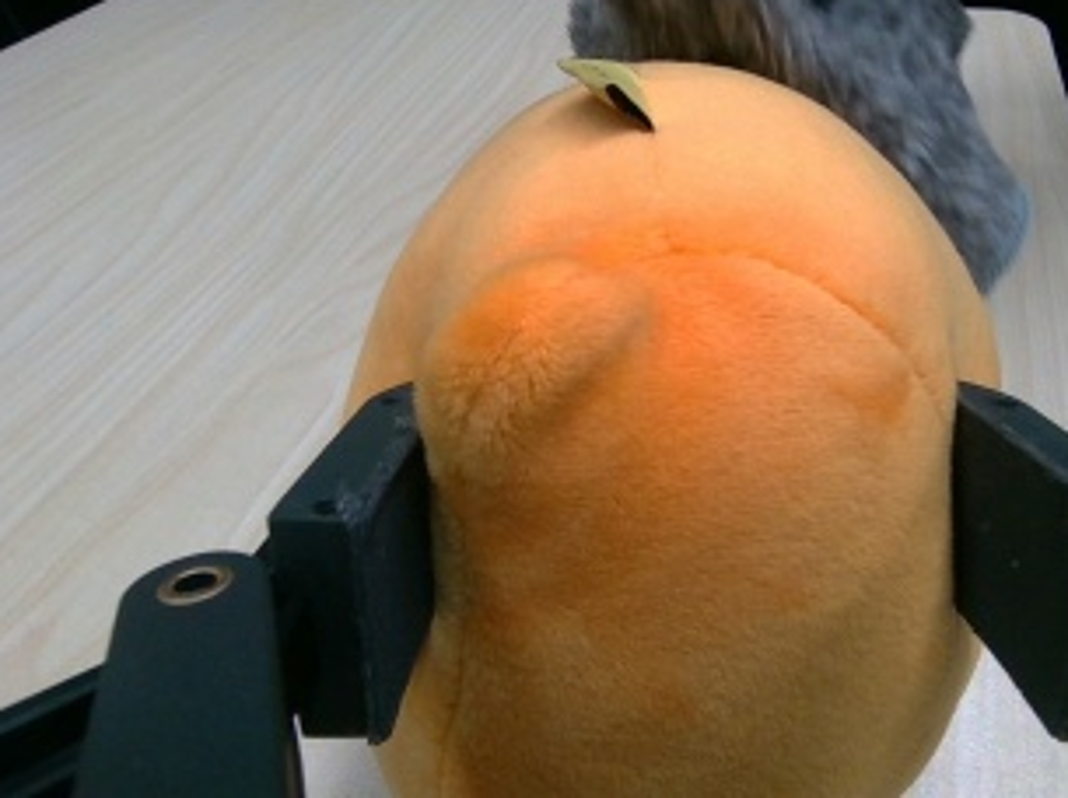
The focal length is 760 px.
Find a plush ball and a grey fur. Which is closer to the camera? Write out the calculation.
Plush ball: pixel (684, 327), depth ≈ 7.2 cm
Grey fur: pixel (863, 54), depth ≈ 13.9 cm
Compare the depths: 7.2 < 13.9
Answer: plush ball
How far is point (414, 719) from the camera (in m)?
0.083
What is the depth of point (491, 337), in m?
0.070
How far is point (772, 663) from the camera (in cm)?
7.3
